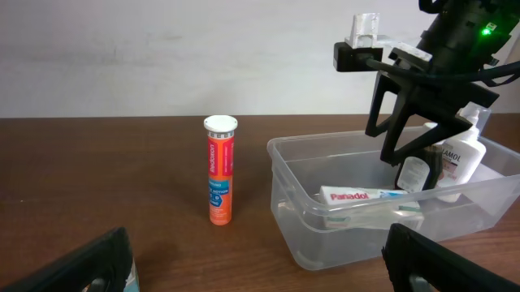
If the camera had to dodge the white bottle at (463, 148), which way should it dodge, left or right?
Left
The dark bottle at (419, 171) should sit in the middle of the final image. Adding canvas is not allowed, only trimming: which side, left or right?
Left
To grab the dark bottle at (419, 171), should the operator jog the gripper to the left or right, as seen in the camera image?
Right
